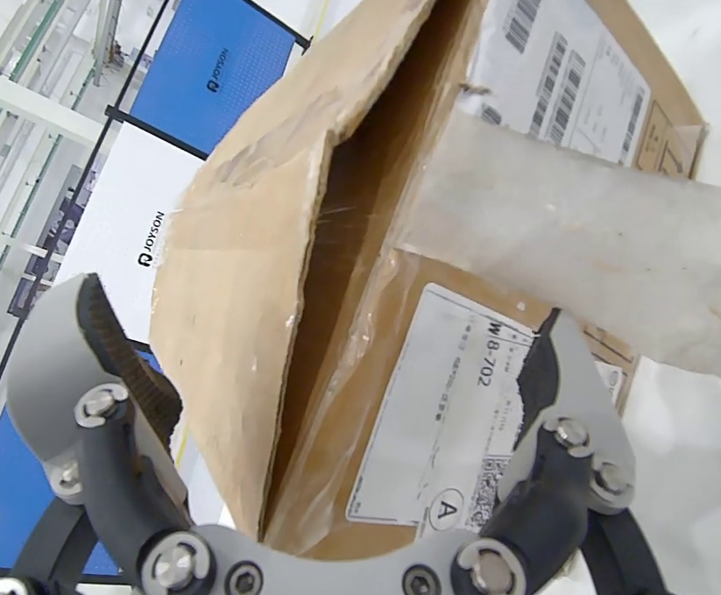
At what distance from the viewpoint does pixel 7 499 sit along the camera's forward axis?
82.65 inches

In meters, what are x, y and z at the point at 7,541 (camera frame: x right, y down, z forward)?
(-1.945, 1.352, 2.072)

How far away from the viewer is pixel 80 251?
243.2cm

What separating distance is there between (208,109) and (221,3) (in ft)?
2.959

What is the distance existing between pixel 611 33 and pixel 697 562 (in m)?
0.207

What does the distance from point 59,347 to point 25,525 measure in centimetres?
302.0

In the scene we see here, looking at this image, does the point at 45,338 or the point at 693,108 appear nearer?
the point at 45,338

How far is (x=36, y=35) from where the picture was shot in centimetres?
394.9

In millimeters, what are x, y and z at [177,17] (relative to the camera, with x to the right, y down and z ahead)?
(-1354, -2081, 2924)

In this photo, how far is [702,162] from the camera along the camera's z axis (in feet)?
0.703

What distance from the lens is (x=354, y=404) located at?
126 millimetres

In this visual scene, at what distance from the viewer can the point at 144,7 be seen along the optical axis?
4.409m

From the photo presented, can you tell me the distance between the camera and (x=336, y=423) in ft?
0.407

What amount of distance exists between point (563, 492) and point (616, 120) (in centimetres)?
15.8

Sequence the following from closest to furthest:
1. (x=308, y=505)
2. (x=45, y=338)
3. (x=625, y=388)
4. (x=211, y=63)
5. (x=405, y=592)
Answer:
(x=405, y=592)
(x=45, y=338)
(x=308, y=505)
(x=625, y=388)
(x=211, y=63)

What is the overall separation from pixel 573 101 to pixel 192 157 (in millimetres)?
3203

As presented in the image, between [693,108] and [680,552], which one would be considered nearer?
[680,552]

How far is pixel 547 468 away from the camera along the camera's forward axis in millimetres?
81

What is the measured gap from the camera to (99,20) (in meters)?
4.401

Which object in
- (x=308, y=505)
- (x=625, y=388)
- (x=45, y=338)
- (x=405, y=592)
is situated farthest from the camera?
(x=625, y=388)

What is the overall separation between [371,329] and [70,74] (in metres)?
5.973

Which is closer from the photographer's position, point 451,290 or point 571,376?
point 571,376

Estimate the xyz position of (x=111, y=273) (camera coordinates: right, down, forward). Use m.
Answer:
(-1.577, -0.149, 2.525)
